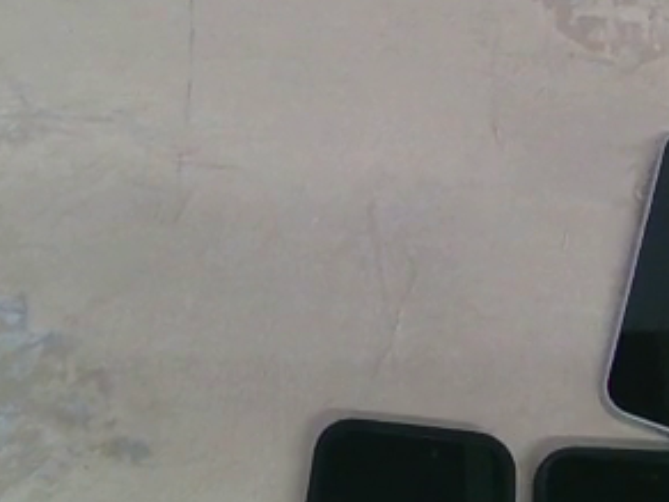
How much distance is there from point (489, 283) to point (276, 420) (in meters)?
0.107

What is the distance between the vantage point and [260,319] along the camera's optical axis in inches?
14.62

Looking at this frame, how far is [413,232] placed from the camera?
0.393 m

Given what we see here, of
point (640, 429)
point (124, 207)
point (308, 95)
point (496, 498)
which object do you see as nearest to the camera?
point (496, 498)

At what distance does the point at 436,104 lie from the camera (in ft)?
1.408

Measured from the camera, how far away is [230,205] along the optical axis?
39.8cm

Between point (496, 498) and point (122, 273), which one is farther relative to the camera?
point (122, 273)

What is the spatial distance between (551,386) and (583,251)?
67 mm

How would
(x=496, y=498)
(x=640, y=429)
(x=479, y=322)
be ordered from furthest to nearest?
(x=479, y=322) > (x=640, y=429) > (x=496, y=498)

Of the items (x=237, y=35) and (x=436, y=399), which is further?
(x=237, y=35)

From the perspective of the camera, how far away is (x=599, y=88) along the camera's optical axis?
1.431ft

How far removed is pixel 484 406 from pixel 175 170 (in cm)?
17.2

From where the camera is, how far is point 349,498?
0.326 metres

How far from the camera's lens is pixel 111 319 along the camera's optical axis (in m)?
0.370

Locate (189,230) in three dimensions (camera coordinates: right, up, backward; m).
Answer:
(-0.062, 0.009, -0.392)

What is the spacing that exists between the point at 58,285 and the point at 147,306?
3.9 cm

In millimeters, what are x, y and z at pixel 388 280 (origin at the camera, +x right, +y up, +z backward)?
(23, -13, -381)

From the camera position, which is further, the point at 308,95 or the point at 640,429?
the point at 308,95

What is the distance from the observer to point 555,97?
1.421 feet

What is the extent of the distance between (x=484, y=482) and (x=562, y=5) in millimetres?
262

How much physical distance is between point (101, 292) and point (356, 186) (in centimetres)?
11.9

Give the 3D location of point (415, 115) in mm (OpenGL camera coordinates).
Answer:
(39, 65, -426)

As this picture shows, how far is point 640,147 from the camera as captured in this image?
1.374ft
